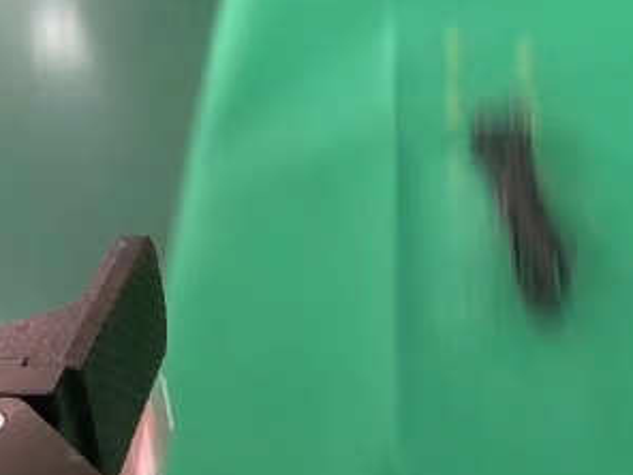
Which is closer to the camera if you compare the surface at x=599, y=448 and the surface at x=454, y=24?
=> It looks like the surface at x=599, y=448 is nearer.
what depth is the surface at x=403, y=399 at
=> It's about 53.5 cm away.
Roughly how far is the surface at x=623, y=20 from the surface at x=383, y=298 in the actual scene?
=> Straight line: 32.8 cm.
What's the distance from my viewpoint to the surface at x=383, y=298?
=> It's 56.7 cm away.
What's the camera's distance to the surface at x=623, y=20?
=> Roughly 71.9 cm.
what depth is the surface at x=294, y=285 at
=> It's roughly 56.8 cm from the lens.
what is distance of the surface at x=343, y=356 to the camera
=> It's roughly 54.6 cm from the lens.
